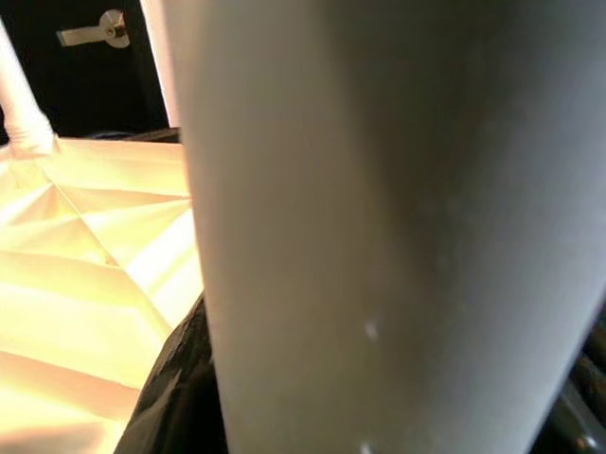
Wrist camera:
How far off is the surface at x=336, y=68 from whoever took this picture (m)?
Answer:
Approx. 0.043 m
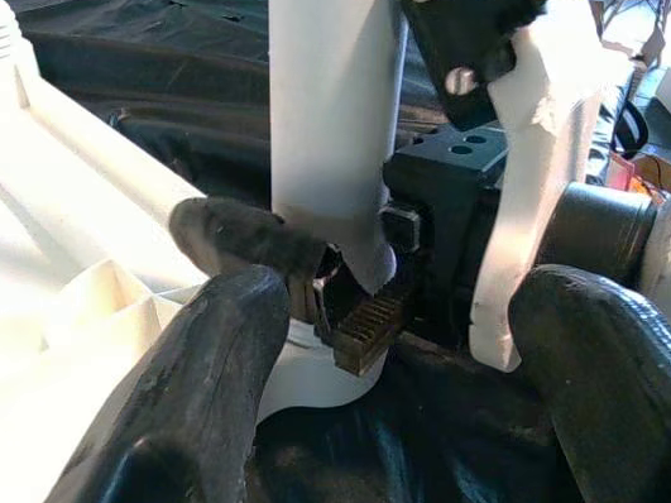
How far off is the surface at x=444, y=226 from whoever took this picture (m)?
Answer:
Approx. 0.117 m
